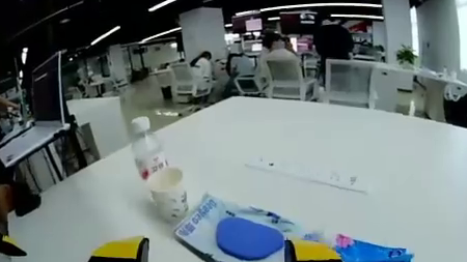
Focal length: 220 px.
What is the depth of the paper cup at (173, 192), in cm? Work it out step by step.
Physical size ≈ 5.8 cm
Edges: (152, 199), (185, 189)
Size in the image = √((185 - 152)² + (199 - 189)²) = 34 px
Distance = focal length × physical size / size in the image = 220 × 5.8 / 34 = 37.5 cm
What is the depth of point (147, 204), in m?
0.434
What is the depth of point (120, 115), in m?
2.036
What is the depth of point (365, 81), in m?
1.454
